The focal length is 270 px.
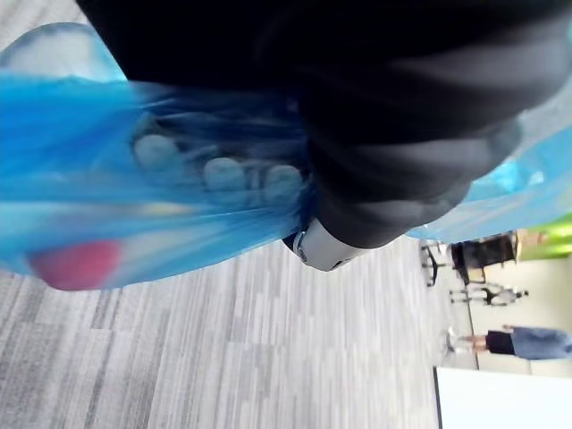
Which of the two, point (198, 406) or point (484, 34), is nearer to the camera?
point (484, 34)

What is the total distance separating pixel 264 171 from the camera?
0.083m

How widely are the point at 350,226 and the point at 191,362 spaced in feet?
2.597

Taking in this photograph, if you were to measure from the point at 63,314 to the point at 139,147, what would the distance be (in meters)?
0.654

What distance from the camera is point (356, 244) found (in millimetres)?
102

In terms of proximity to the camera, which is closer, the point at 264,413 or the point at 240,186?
the point at 240,186

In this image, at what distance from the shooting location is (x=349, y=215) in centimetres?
7.7

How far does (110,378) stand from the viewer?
1.901ft

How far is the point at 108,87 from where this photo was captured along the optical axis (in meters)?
0.063

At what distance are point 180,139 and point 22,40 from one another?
5.4 centimetres

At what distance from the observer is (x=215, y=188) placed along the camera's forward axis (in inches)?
3.22

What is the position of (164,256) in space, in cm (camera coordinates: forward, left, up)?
(9.1, 4.3, -1.1)

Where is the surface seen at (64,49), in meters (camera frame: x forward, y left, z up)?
(0.067, 0.057, 0.043)

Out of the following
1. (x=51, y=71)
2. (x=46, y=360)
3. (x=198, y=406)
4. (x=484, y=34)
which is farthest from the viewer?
(x=198, y=406)

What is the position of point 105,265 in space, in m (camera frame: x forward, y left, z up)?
(0.085, 0.059, -0.014)

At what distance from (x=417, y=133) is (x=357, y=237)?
0.047 metres

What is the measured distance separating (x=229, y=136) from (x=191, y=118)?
0.010m

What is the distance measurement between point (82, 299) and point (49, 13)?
636mm

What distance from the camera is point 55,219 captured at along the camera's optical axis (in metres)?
0.074

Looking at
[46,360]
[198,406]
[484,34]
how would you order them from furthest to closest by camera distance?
[198,406] → [46,360] → [484,34]

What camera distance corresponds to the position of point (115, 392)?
58.3 centimetres

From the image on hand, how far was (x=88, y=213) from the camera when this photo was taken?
7.5 cm

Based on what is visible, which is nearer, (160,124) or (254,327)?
(160,124)
